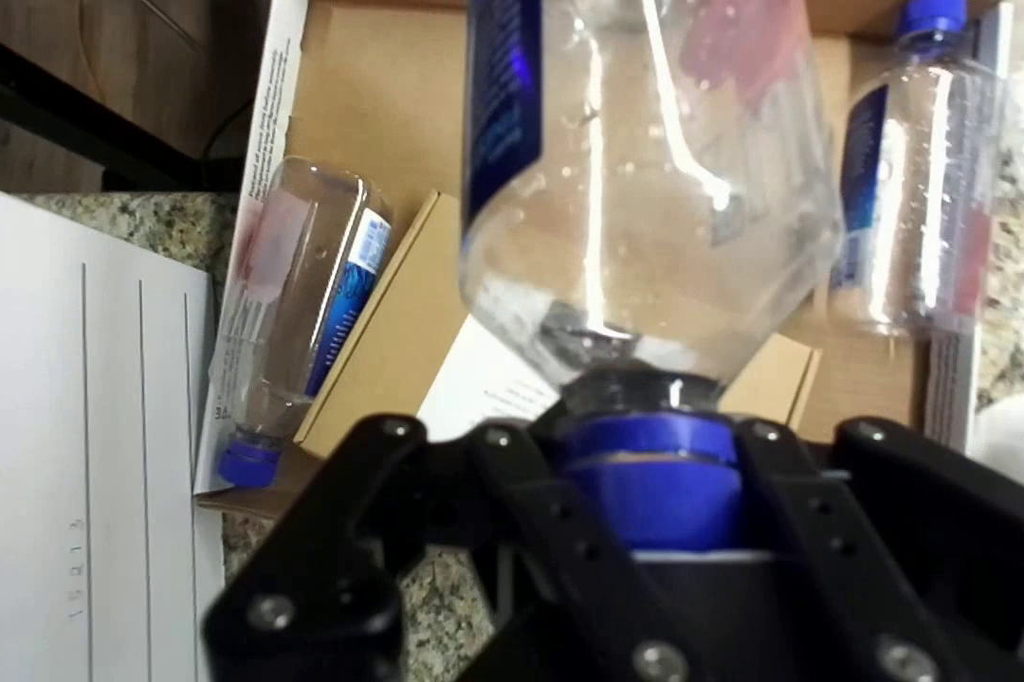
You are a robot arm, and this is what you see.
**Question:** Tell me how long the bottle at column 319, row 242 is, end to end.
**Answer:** About 7.1 inches, I think.

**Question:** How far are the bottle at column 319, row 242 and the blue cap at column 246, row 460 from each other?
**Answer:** Straight line: 4.9 inches.

